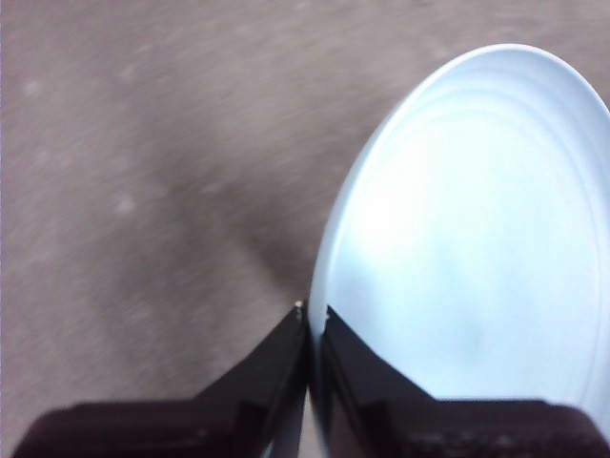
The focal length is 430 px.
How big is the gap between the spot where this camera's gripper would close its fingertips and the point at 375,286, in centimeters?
3.4

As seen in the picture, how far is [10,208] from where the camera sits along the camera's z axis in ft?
1.147

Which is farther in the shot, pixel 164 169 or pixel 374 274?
pixel 164 169

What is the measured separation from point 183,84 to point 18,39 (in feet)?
0.540

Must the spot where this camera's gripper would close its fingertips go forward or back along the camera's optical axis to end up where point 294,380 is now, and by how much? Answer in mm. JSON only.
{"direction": "back", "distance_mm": 33}

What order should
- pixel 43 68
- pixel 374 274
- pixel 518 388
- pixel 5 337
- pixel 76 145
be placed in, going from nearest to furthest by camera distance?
pixel 374 274
pixel 518 388
pixel 5 337
pixel 76 145
pixel 43 68

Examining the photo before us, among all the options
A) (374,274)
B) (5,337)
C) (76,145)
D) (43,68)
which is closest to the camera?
(374,274)

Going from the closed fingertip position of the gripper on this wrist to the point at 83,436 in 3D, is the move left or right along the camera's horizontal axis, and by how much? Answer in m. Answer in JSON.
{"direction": "left", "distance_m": 0.028}

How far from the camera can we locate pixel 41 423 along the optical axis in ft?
0.181

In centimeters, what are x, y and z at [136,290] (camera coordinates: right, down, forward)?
(-13.5, 4.7, 33.3)

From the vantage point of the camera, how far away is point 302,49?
16.51 inches

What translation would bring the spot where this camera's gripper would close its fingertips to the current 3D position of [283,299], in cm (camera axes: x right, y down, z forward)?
(-2.2, 2.7, 20.4)

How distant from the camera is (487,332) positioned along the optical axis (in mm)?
185

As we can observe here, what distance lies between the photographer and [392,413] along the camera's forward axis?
5.6 cm

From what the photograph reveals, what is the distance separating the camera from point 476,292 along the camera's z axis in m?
0.183

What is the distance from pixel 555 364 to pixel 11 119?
0.442 meters

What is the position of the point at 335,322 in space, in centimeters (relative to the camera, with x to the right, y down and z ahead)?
(0.6, 2.5, 11.4)

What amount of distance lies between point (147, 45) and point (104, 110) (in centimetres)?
7.8

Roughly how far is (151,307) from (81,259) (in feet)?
0.226

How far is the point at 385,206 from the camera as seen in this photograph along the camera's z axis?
0.161 m

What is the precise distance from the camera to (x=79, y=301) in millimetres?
328

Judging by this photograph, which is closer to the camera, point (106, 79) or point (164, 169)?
point (164, 169)

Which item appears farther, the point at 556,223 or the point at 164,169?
the point at 164,169

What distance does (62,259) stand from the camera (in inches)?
13.31

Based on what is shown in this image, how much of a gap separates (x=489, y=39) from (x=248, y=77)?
0.801ft

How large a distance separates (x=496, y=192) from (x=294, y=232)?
19.2 cm

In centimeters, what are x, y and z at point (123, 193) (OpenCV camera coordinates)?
(-15.6, -3.0, 35.9)
